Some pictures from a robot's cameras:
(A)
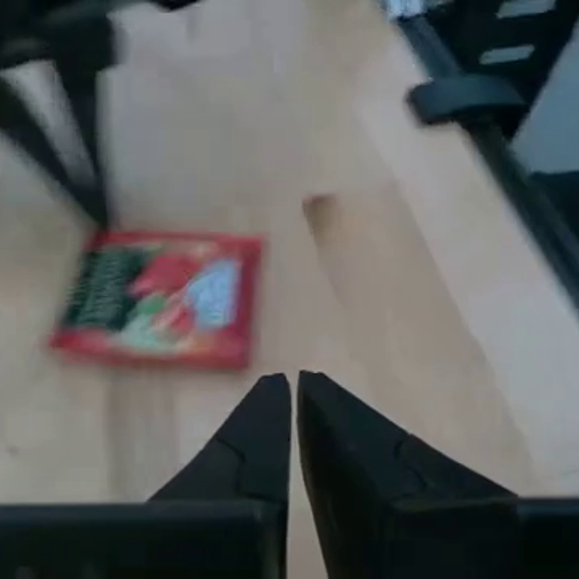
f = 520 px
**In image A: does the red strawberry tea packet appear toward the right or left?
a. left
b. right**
a.

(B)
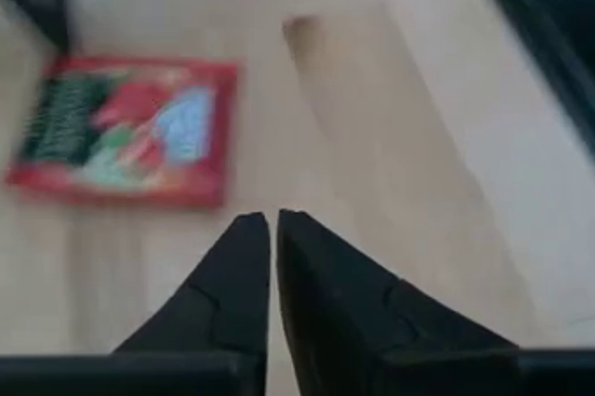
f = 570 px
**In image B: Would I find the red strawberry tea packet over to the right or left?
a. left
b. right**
a.

